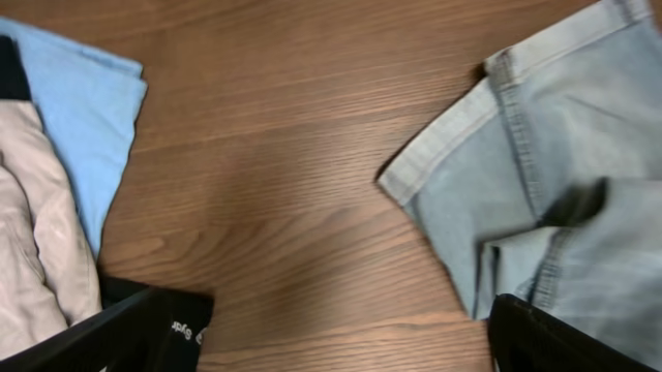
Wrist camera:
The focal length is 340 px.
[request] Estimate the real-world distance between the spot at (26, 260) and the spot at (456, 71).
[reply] Somewhere around 442 millimetres.
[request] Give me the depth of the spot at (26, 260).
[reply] About 290 millimetres from the camera.
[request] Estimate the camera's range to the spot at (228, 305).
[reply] It's 334 millimetres away.
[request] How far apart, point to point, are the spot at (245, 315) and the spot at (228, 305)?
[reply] That's roughly 20 millimetres.
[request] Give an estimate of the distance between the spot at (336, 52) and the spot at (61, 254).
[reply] About 324 millimetres apart.
